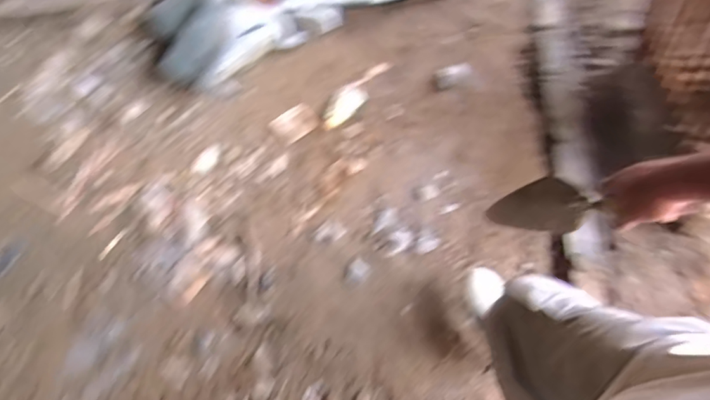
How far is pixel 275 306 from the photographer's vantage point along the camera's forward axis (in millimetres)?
1378

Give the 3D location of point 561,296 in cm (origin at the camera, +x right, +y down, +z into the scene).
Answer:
(32.3, 15.1, 76.0)

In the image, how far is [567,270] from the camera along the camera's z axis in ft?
4.55

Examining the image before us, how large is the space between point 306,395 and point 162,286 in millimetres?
521

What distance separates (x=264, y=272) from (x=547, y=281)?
0.84m

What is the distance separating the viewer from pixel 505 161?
1539mm

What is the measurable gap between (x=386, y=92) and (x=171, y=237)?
813 mm

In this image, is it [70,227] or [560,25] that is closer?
[70,227]

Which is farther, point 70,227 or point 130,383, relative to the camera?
point 70,227

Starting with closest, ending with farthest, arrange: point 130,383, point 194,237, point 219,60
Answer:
point 130,383
point 194,237
point 219,60

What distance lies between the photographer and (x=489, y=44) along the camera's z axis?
1697 millimetres

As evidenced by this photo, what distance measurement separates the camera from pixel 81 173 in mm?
1581

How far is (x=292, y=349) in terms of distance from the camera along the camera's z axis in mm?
1337

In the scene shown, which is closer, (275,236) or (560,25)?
(275,236)

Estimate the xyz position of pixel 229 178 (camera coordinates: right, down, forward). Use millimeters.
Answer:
(-395, -67, 1531)

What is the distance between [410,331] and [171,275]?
2.321ft

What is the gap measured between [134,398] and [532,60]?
1608 millimetres

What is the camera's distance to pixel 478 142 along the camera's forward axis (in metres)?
1.56

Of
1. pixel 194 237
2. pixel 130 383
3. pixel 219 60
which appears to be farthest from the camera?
pixel 219 60

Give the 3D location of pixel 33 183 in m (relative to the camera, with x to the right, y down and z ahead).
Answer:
(-1.042, -0.054, 1.570)

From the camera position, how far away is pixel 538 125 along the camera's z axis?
1526 millimetres

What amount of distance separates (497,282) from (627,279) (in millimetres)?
430

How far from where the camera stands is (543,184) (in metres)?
0.72
